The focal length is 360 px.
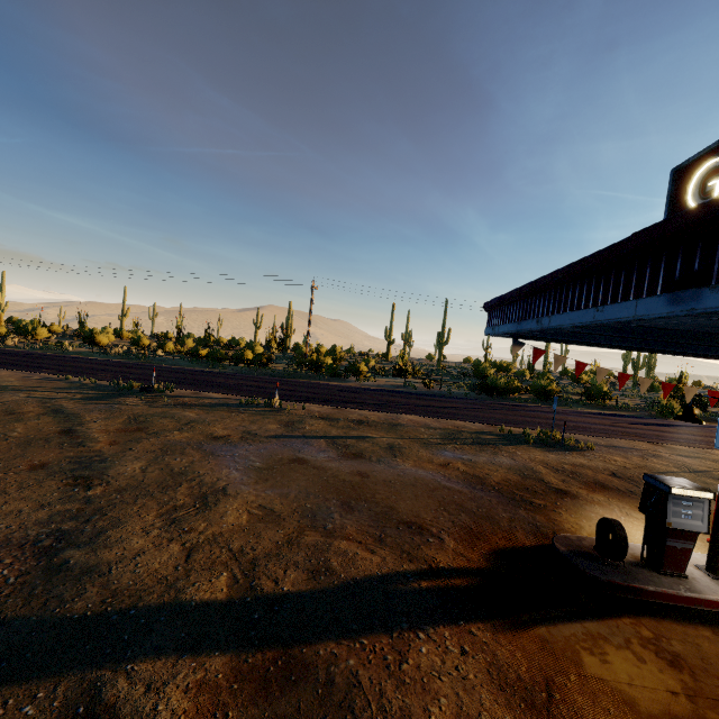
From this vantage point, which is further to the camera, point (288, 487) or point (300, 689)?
point (288, 487)

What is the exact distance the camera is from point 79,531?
588 cm

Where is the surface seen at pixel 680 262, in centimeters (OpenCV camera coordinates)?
(258, -78, 289)

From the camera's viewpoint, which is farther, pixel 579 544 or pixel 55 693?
pixel 579 544

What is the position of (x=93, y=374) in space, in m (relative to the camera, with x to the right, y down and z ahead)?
(-14.95, 0.85, 20.23)

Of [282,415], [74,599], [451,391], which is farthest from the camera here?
[451,391]

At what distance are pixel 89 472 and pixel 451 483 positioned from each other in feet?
28.5

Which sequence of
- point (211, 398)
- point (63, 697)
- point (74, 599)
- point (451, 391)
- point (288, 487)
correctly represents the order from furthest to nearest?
point (451, 391)
point (211, 398)
point (288, 487)
point (74, 599)
point (63, 697)

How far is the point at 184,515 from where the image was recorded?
670 cm

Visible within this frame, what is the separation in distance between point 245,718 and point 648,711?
4186mm

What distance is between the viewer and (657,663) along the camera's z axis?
14.5 ft

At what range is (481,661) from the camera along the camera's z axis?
4.20 m

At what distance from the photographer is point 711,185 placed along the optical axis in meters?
5.11

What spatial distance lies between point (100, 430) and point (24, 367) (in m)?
14.4

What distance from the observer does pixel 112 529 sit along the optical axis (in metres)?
6.01

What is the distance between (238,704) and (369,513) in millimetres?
4284

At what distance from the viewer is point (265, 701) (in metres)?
3.48

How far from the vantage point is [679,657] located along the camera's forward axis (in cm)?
455

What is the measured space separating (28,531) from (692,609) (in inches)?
413

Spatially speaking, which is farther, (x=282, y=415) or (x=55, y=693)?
(x=282, y=415)

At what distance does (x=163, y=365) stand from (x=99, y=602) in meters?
26.7

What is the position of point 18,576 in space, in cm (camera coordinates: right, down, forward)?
(-451, 287, 475)

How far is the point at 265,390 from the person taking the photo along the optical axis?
20.3m
